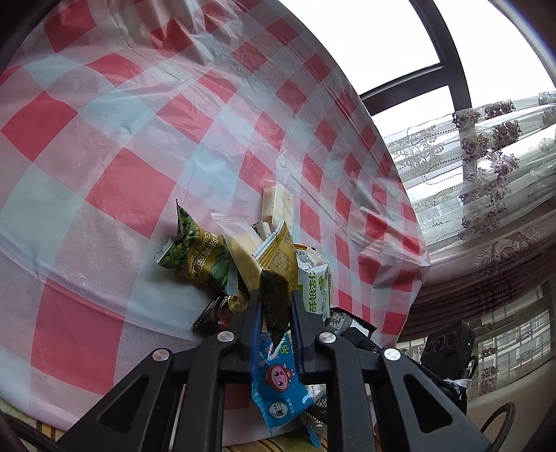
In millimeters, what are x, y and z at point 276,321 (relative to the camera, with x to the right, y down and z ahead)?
(1, 43, 109)

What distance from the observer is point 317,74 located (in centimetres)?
34.6

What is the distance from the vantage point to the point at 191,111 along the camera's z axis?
192 millimetres

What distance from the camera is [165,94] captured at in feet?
0.551

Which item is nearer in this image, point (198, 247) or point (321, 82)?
point (198, 247)

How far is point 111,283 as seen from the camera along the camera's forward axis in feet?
0.331

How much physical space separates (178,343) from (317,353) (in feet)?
0.326

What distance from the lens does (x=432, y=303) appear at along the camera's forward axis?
135.3 centimetres

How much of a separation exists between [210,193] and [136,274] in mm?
101

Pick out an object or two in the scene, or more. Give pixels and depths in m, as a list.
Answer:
- dark olive foil packet (275, 296): 0.103 m

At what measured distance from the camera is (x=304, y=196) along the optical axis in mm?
331

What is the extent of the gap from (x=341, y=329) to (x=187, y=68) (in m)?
0.377

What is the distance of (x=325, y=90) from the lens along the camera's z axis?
0.370m

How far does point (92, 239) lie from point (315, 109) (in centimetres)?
42.9

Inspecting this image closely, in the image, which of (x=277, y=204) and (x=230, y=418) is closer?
(x=230, y=418)

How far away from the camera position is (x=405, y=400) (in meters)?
0.041

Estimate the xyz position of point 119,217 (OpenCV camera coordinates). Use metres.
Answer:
(-0.103, -0.015, 0.115)
